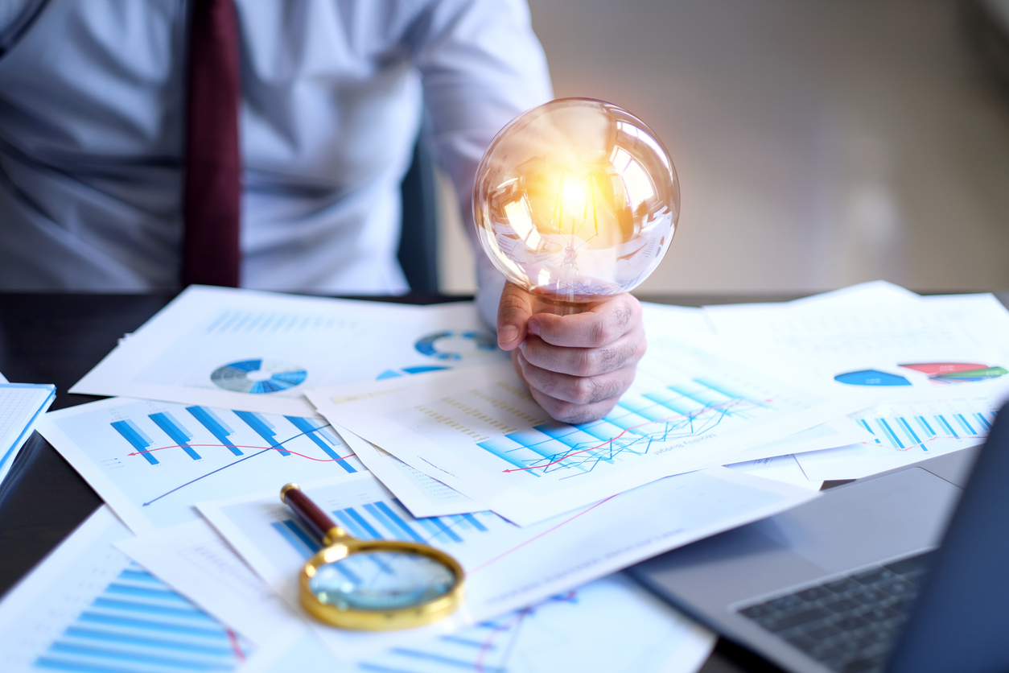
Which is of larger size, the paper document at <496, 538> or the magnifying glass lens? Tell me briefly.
my pick is the paper document
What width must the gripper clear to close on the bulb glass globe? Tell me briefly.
Something like 11.2 cm.
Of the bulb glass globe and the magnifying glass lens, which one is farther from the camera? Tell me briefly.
That would be the bulb glass globe.
